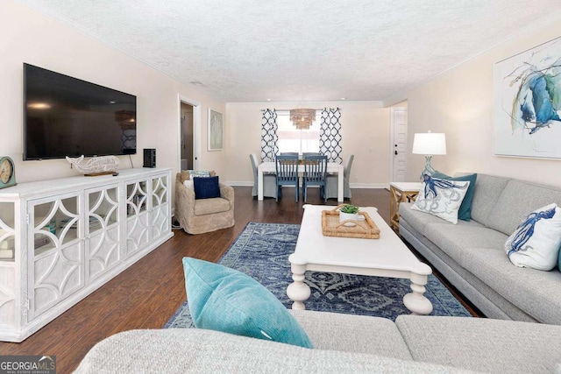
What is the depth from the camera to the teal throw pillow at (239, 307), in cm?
75.3
